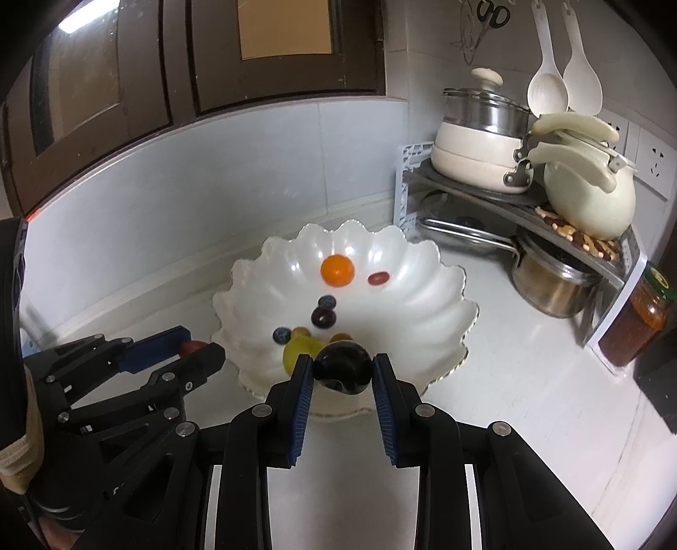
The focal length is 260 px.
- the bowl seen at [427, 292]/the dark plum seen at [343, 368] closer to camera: the dark plum
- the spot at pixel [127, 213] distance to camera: 25.9 centimeters
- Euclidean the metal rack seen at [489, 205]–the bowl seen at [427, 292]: 14.6 centimeters
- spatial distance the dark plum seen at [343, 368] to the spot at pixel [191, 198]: 33.2 centimeters
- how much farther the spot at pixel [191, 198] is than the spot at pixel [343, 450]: 10.2 centimeters
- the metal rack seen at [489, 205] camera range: 29.2 centimeters
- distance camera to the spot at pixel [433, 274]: 31.2 centimeters
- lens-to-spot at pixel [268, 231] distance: 40.4 centimeters
